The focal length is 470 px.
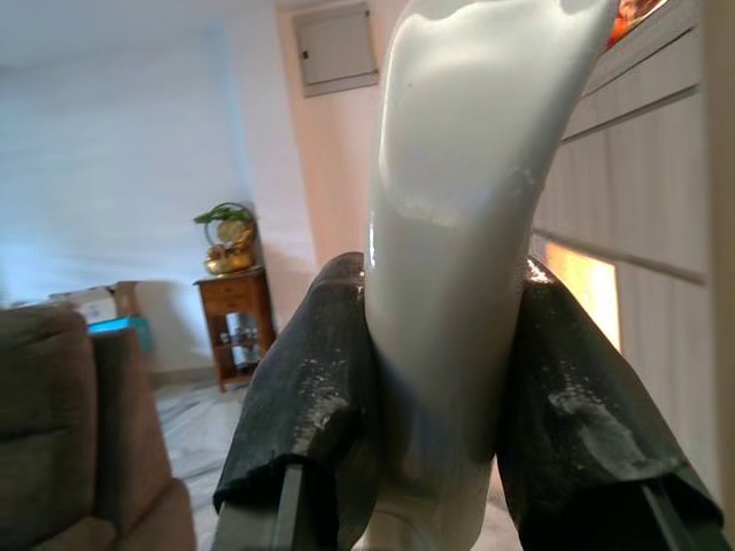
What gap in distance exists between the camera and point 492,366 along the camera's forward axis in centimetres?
6.2

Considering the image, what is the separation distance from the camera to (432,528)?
7.5cm

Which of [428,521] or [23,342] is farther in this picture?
[23,342]

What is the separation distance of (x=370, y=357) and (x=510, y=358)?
0.76 inches

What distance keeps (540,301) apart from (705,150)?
968 millimetres

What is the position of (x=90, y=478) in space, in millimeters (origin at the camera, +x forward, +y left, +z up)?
(870, 519, -396)

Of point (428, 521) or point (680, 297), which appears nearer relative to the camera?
point (428, 521)

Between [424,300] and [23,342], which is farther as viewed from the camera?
[23,342]

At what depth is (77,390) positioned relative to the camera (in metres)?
0.870

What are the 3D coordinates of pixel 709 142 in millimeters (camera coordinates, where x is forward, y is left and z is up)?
(816, -595, 215)

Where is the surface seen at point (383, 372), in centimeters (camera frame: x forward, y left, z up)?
(6.3, -0.2, -1.4)

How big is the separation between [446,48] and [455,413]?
1.91 inches

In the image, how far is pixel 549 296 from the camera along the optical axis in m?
0.065

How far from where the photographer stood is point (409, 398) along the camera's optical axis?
0.208 ft

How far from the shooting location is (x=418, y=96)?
0.061 m

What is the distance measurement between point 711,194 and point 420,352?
3.193 ft

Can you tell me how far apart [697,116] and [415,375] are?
99.8 cm

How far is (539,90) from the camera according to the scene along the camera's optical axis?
2.32 inches

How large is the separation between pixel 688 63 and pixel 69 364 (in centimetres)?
124.7

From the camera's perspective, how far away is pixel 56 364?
85.0 cm

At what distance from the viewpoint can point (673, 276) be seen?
3.009 feet
